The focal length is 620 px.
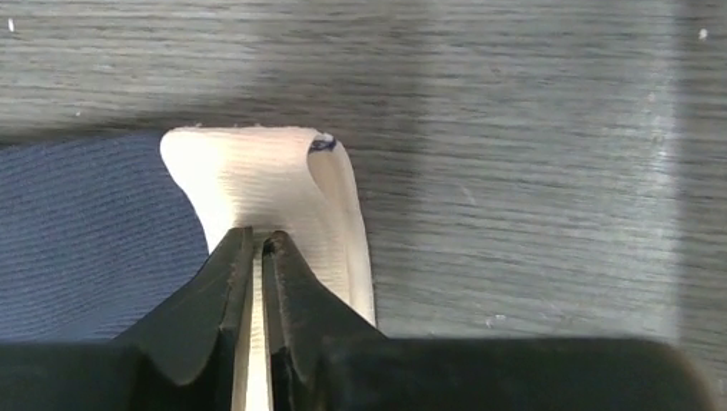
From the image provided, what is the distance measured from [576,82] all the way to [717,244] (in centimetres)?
4.3

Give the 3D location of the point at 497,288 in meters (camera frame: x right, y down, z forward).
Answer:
(0.029, 0.018, 0.146)

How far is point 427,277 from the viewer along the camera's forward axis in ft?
0.49

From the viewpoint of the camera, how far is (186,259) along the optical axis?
15.8cm

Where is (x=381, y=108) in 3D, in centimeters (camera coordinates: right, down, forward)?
(0.4, -2.1, 13.6)

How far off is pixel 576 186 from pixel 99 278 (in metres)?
0.12

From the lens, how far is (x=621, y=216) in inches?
5.35

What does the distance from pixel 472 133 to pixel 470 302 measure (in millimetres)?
40

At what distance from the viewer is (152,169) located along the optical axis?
14.9 centimetres

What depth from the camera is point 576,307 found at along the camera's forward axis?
145 mm

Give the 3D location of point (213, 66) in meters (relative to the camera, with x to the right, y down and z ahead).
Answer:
(-0.034, -0.032, 0.138)

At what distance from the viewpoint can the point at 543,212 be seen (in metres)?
0.14

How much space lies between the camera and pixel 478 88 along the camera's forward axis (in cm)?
13.1

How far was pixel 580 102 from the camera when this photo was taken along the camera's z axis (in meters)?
0.13

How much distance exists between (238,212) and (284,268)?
0.107 ft

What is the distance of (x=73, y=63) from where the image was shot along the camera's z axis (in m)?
0.14

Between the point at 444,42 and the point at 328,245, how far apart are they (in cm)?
5.1

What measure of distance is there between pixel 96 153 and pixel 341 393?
12.9cm
